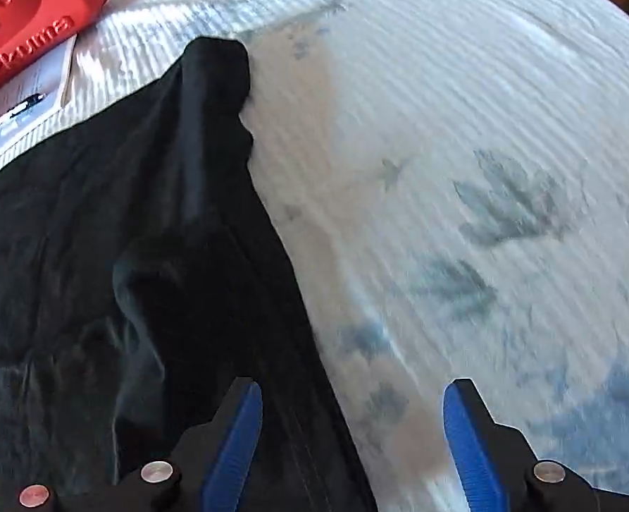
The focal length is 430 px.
### Please give distance of the spot at (362, 10) from the spot at (194, 493). [millimeters]
320 mm

### Please give distance of the spot at (96, 66) from the spot at (407, 310). [millimeters]
380 mm

### Please give distance of the spot at (318, 429) from the spot at (238, 90). [millimeters]
206 mm

### From where this photo was taken, how far away is the spot at (238, 90)? [millimeters]
260 mm

